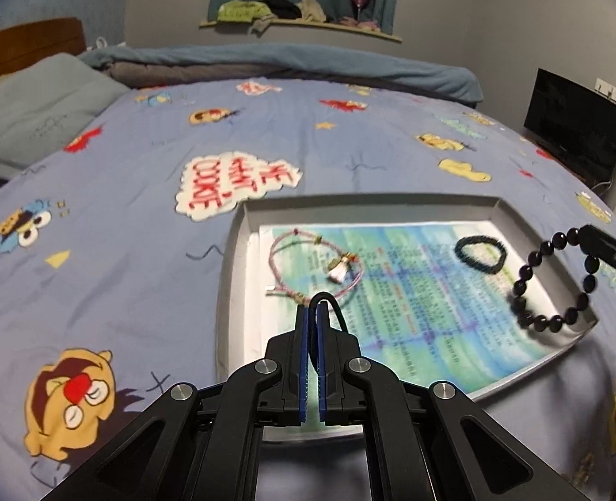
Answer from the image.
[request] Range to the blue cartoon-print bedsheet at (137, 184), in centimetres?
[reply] 28.8 centimetres
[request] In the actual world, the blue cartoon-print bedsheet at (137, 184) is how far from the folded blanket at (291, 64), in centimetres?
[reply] 86.4 centimetres
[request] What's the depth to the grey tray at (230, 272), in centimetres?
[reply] 17.8 centimetres
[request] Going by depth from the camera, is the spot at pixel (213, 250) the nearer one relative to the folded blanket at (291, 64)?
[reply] yes
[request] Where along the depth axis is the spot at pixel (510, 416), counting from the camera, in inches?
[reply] 4.6 inches
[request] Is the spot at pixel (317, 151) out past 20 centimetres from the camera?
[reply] yes
